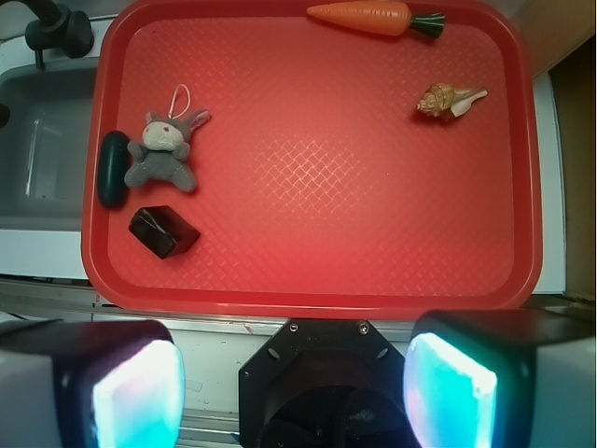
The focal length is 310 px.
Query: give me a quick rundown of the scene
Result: A red tray sits next to a grey sink with a dark faucet. On it are a carrot, a spiral seashell, a grey plush animal with a hanging loop, a dark green oval object and a shiny black block. Parts of the gripper show along the bottom, with bright glare on both sides.
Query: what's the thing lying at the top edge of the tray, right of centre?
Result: An orange carrot
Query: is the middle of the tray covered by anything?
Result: No, it's clear
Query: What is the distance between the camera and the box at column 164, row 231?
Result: I'd estimate 233 mm.
